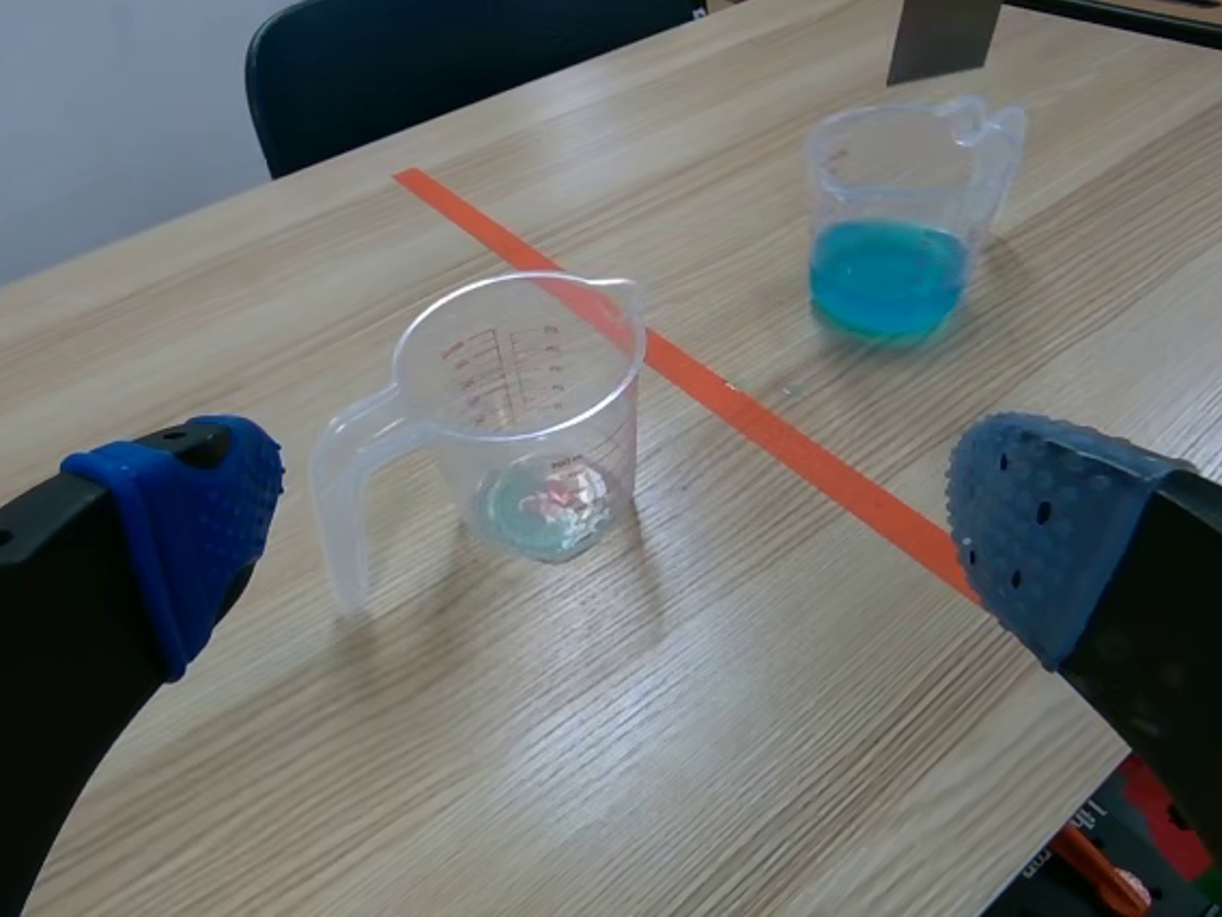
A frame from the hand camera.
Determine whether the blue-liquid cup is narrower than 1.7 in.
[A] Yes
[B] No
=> B
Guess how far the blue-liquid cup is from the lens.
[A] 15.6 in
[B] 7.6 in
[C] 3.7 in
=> A
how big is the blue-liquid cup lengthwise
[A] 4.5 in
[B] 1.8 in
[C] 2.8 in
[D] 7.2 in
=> A
